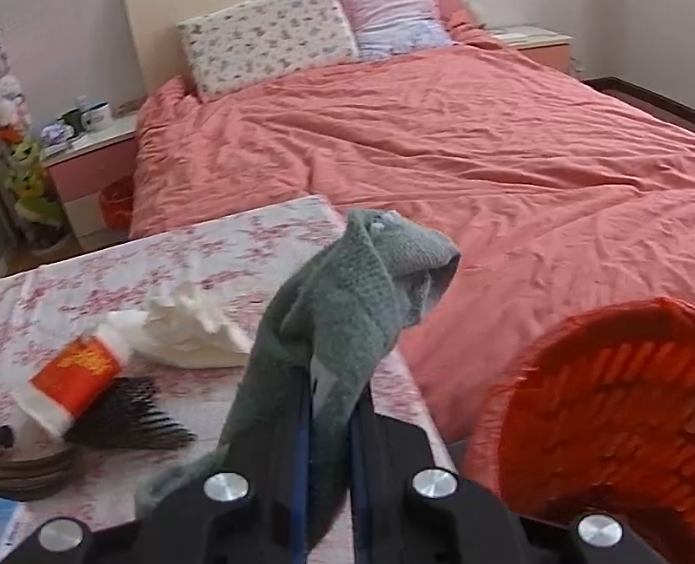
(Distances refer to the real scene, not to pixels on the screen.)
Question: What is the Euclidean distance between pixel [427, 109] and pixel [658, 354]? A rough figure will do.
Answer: The vector from pixel [427, 109] to pixel [658, 354] has a length of 1.3 meters.

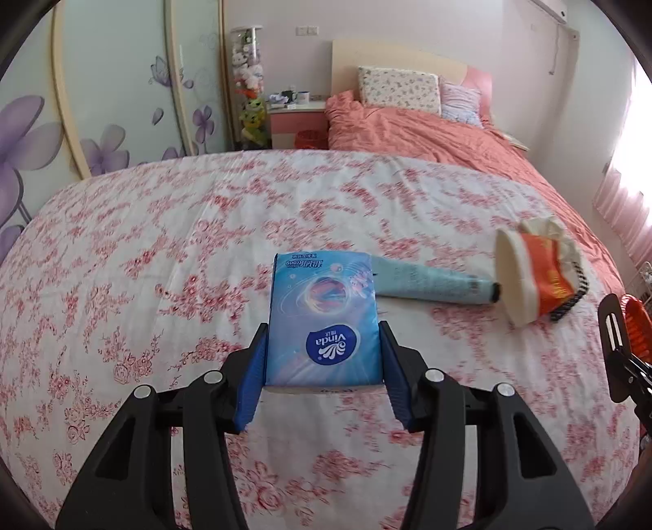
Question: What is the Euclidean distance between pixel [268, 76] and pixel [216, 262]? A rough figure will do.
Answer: The vector from pixel [268, 76] to pixel [216, 262] has a length of 1.8 meters.

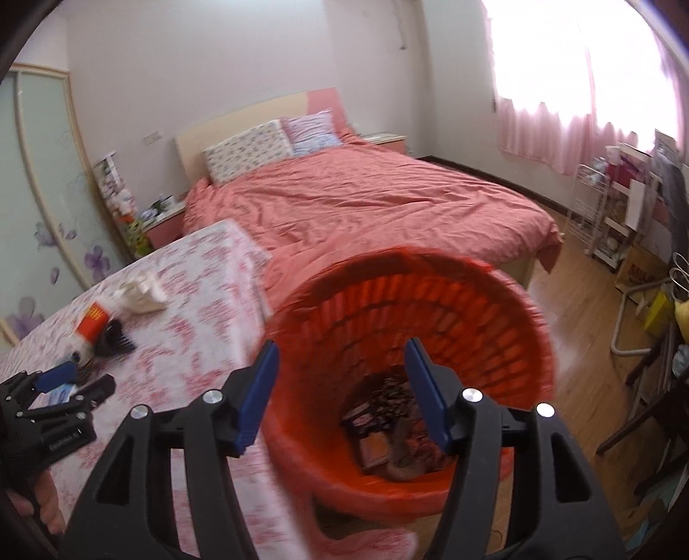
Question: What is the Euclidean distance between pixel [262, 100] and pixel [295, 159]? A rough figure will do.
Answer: The vector from pixel [262, 100] to pixel [295, 159] has a length of 0.7 meters.

